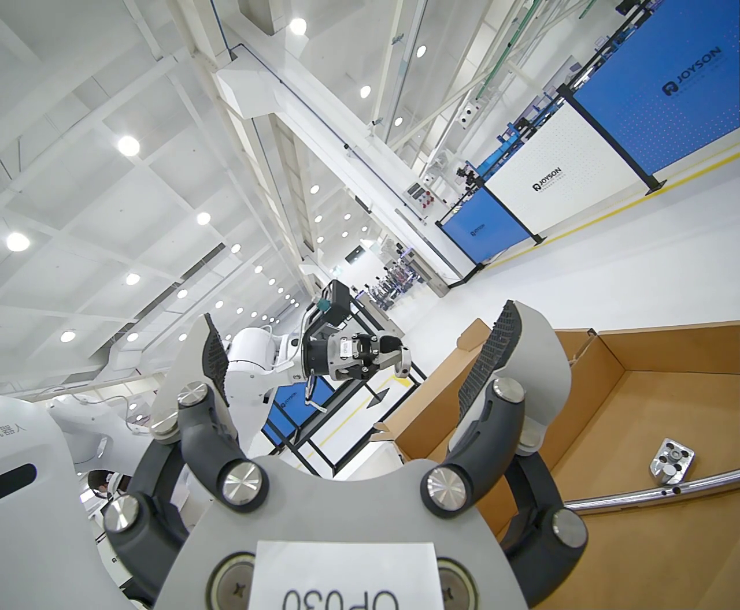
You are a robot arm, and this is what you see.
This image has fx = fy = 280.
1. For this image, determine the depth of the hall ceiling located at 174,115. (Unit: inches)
108 inches
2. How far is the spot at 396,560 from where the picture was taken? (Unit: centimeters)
5 centimeters
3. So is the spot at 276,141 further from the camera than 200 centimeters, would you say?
Yep
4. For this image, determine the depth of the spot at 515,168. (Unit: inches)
104 inches
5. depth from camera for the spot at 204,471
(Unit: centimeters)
6 centimeters
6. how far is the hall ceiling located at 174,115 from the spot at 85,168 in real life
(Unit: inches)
38 inches
